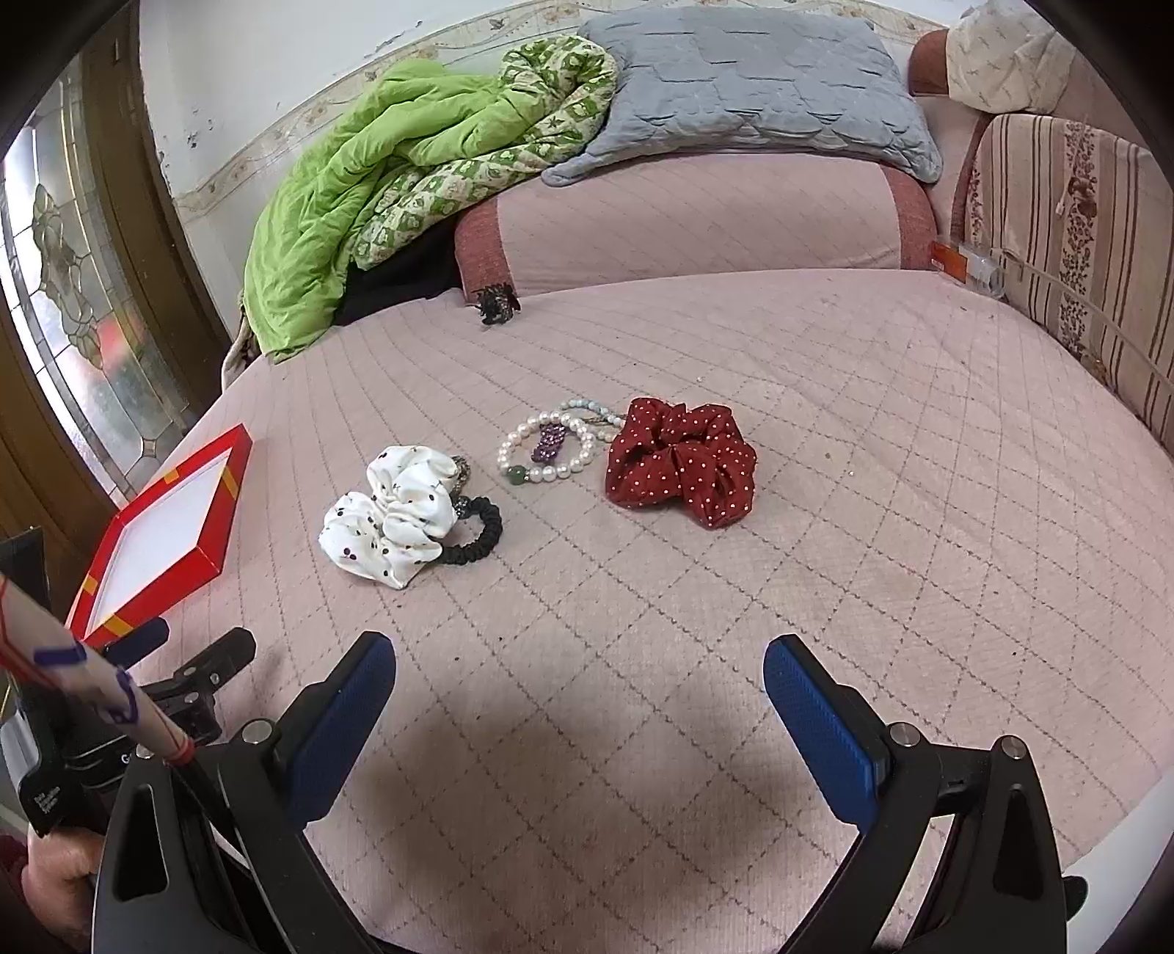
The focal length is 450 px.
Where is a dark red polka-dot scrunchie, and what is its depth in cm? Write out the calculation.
Position in the image: (670, 452)
Endpoints: (609, 455), (753, 470)
Span in pixels = √((753 - 609)² + (470 - 455)²) = 145 px
Actual span ≈ 7.9 cm
Distance from the camera = focal length × actual span / span in pixels = 450 × 7.9 / 145 = 24.5 cm
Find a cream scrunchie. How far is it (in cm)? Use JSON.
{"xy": [385, 534], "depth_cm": 22.9}
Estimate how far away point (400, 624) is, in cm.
21.8
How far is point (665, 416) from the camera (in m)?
0.265
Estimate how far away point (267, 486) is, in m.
0.366
